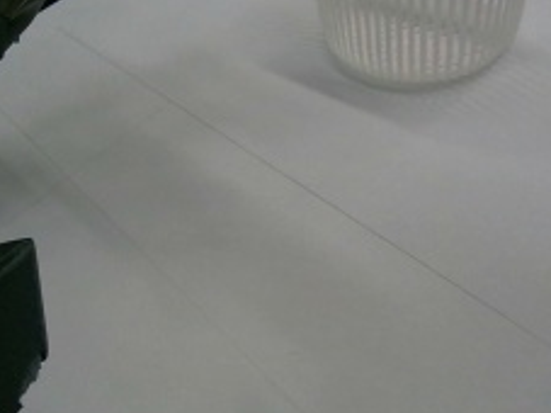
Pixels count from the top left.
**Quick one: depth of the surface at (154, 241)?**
It's roughly 30.5 cm from the lens.

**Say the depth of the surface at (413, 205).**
The depth is 28.3 cm.

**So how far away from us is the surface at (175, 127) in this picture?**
The camera is 36.8 cm from the surface at (175, 127).

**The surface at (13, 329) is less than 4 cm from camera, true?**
nope

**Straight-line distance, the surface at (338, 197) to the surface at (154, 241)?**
It's about 10.9 cm.

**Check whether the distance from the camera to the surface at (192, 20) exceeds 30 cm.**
yep

